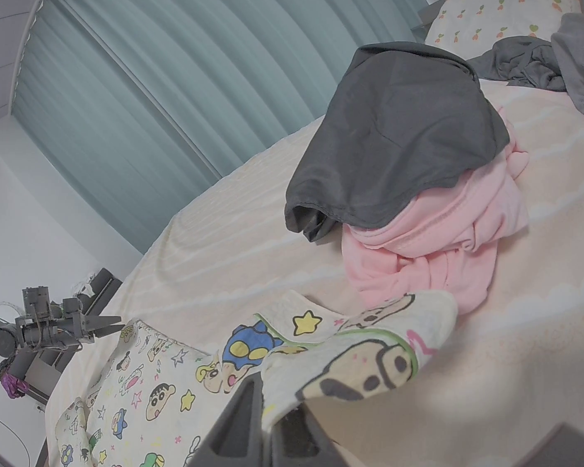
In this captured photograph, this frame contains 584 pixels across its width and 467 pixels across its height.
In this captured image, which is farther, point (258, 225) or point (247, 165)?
point (247, 165)

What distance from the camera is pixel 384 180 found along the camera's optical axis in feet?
0.45

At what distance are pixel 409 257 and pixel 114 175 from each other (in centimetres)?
230.9

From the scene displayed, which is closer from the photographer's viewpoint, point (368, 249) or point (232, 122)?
point (368, 249)

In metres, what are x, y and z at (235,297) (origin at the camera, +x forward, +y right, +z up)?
(0.247, -0.068, -0.077)

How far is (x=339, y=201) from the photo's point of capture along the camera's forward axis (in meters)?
0.15

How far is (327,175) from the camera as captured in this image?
0.16 metres

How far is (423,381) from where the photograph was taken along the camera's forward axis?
0.09 m

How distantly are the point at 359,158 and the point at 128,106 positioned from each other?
6.027 ft

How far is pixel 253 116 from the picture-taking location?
1.25 metres

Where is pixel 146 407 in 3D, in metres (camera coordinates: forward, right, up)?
(0.157, -0.160, -0.194)

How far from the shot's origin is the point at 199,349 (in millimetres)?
200

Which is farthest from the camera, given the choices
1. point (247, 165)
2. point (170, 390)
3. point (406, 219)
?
point (247, 165)

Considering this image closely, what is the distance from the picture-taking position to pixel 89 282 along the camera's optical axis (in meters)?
1.64

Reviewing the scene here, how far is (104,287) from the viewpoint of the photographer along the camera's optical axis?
173.8cm

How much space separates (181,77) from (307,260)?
1.52 meters

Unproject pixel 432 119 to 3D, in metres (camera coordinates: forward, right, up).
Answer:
(0.132, 0.100, 0.081)

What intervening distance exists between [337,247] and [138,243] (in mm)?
2683

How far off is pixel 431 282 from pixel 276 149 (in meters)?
0.87

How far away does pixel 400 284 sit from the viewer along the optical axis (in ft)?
0.38

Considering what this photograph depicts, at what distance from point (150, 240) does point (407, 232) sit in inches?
101.25

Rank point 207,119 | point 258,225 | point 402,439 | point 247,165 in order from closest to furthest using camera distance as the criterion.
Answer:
point 402,439
point 258,225
point 247,165
point 207,119
